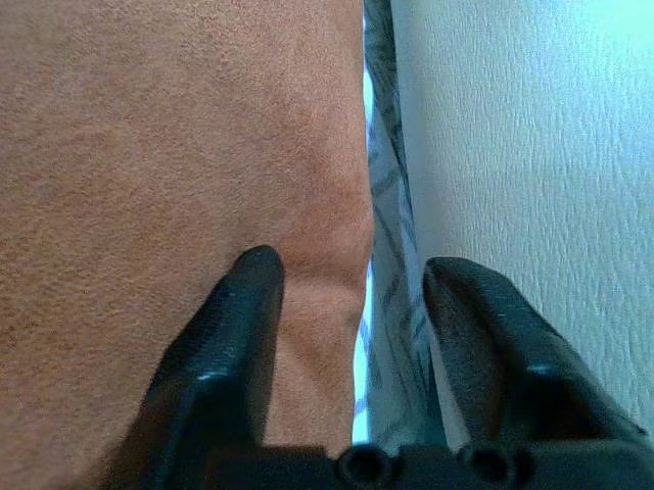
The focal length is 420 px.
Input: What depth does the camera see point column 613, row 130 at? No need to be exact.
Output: 0.13 meters.
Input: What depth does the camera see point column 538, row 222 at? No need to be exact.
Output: 0.14 meters.
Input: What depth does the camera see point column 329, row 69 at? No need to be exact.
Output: 0.15 meters.
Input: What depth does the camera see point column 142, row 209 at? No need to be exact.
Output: 0.09 meters.
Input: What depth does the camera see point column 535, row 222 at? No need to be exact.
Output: 0.14 meters.
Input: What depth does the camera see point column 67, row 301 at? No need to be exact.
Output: 0.07 meters.
